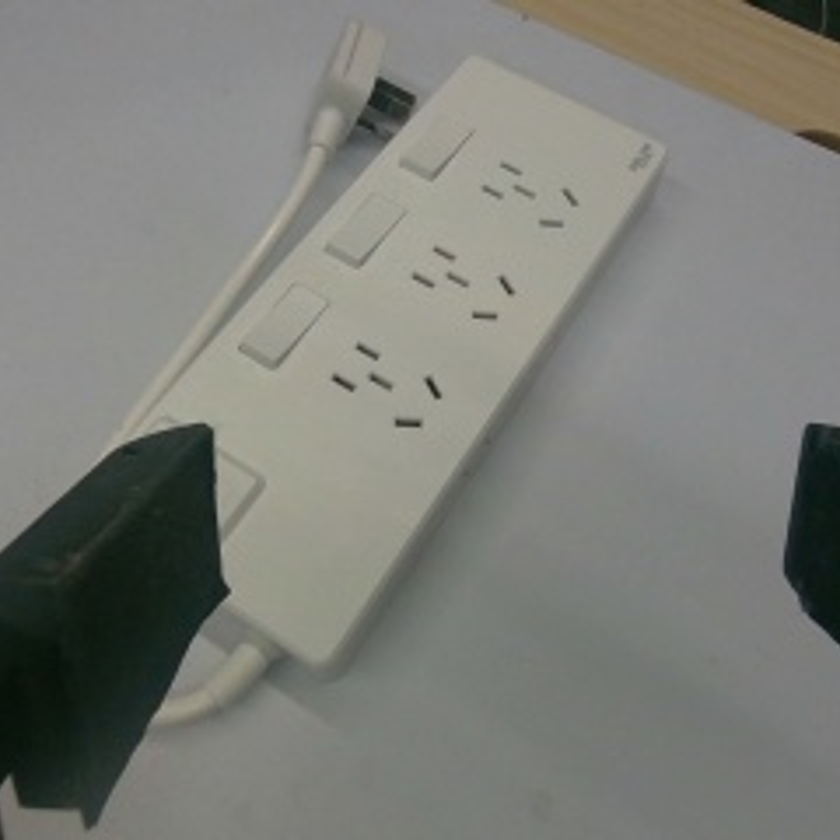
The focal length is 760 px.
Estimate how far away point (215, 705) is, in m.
0.201
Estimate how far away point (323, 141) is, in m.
0.271
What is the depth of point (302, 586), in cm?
20.0
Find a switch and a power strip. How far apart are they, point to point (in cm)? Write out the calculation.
Switch: pixel (278, 334), depth ≈ 23.0 cm
Power strip: pixel (355, 379), depth ≈ 22.6 cm
Gap in the image plane ≈ 2.8 cm
Depth gap = 23.0 - 22.6 = 0.4 cm
Total distance = √(gap in the image plane² + depth gap²) = √(2.8² + 0.4²) = 2.8 cm
